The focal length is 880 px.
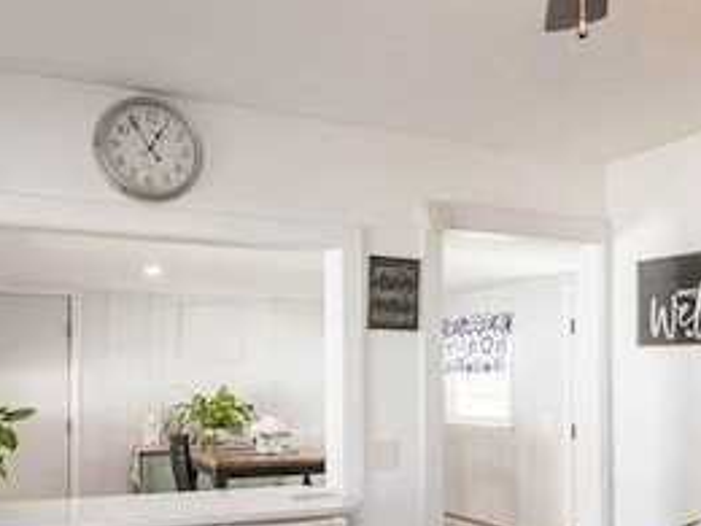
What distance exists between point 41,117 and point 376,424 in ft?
5.41

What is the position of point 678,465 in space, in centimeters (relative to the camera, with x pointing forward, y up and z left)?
(355, -86, -140)

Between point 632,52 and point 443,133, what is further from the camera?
point 443,133

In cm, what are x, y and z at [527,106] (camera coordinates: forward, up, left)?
(329, 57, -67)

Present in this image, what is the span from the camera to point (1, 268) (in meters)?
6.85

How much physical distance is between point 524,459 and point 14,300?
4.32 meters

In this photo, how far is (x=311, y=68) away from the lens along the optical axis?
9.76 ft

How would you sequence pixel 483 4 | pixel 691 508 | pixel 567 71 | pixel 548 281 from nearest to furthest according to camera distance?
pixel 483 4
pixel 567 71
pixel 691 508
pixel 548 281

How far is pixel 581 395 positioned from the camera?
4.07m

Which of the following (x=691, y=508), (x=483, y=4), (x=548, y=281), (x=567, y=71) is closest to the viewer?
(x=483, y=4)

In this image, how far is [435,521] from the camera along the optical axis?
3.56 meters

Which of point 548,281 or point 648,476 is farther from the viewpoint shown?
point 548,281

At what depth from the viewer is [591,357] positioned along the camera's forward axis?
401cm

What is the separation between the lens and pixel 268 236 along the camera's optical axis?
132 inches

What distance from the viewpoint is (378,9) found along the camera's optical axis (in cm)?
249

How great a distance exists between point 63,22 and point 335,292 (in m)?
1.38

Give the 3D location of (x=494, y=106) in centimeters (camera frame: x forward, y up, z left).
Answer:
(329, 57, -55)

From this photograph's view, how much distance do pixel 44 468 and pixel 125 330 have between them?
1320 mm

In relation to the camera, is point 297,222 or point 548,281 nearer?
point 297,222

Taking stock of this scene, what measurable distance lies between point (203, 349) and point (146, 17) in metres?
5.68

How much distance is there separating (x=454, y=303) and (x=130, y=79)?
507 cm

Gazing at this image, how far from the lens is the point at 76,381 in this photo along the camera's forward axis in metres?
7.54

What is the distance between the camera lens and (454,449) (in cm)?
735
